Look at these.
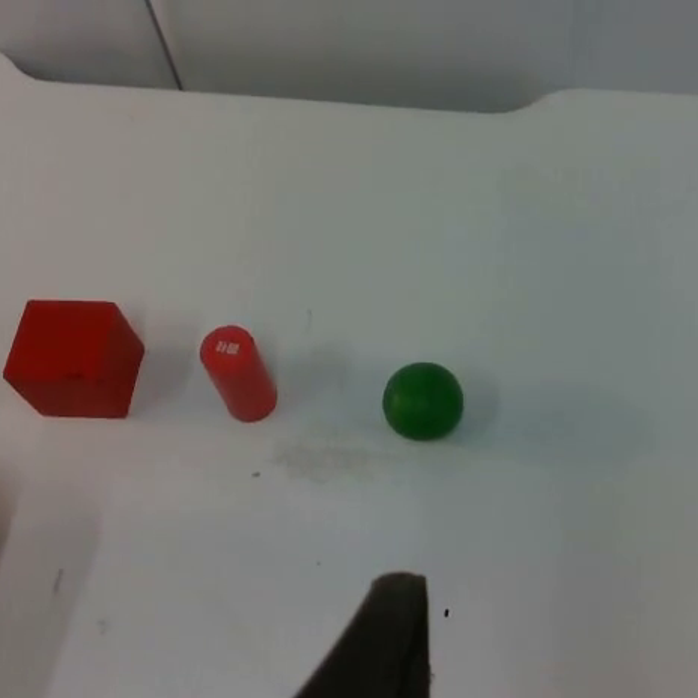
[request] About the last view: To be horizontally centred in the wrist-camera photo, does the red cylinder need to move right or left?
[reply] right
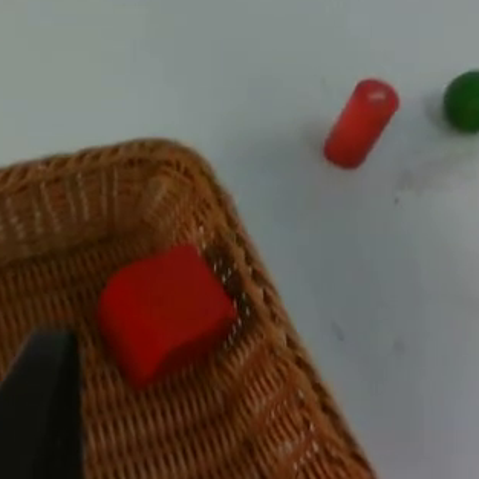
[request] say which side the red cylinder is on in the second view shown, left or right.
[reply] right
